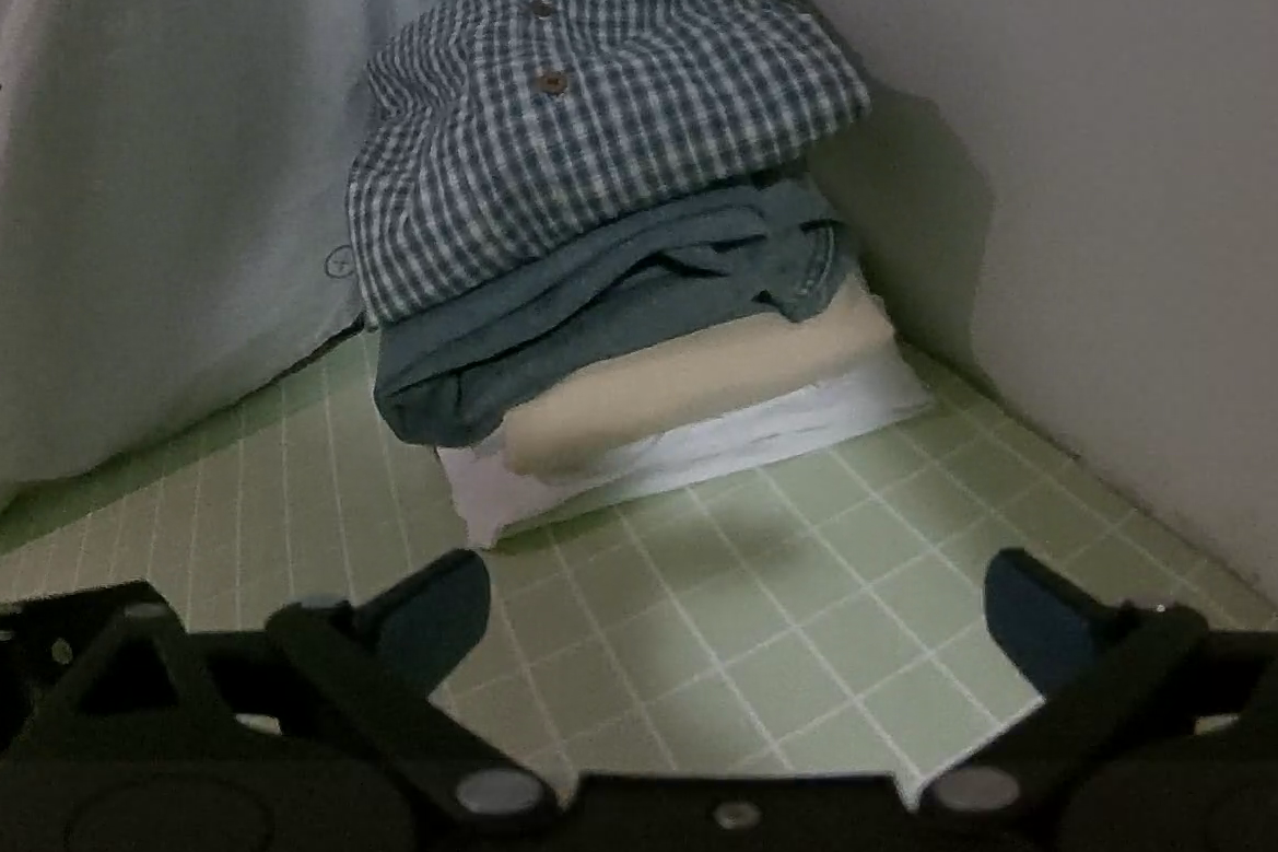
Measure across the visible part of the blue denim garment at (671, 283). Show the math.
Physical span ~ 24.1 cm
Edge pixels: (375, 396), (840, 220)
Span in pixels = sqrt((840 - 375)**2 + (396 - 220)**2) = 497 px
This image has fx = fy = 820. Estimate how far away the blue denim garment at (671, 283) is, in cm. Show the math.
Distance from the camera = focal length * physical span / span in pixels = 820 * 24.1 / 497 = 39.8 cm
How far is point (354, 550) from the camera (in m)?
0.45
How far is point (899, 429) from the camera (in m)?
0.46
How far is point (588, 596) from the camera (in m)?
0.40
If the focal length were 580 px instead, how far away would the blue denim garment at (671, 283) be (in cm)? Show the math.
Distance from the camera = focal length * physical span / span in pixels = 580 * 24.1 / 497 = 28.1 cm
